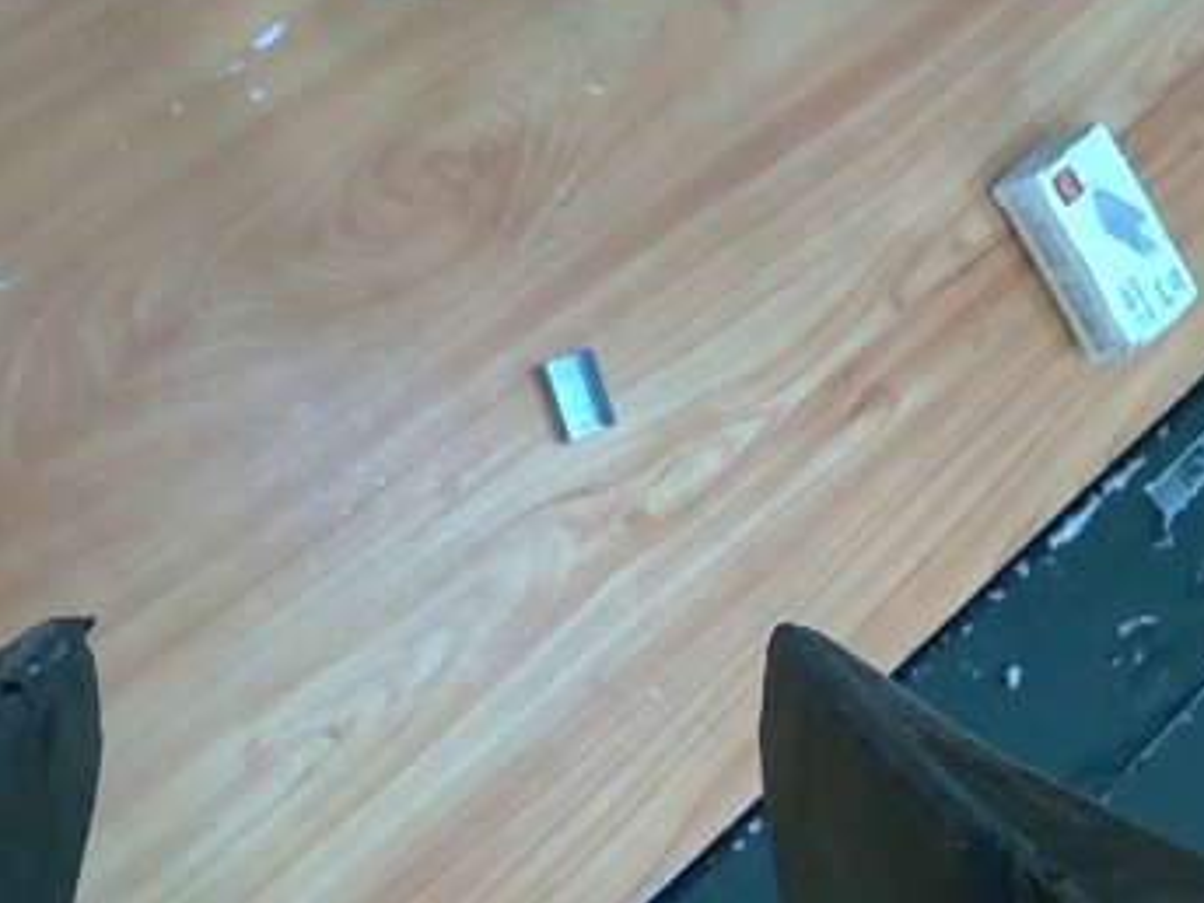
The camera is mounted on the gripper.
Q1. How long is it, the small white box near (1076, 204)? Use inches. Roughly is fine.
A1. Around 2 in

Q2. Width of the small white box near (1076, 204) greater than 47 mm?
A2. Nope

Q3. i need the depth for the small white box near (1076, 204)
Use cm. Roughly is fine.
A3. Around 38 cm

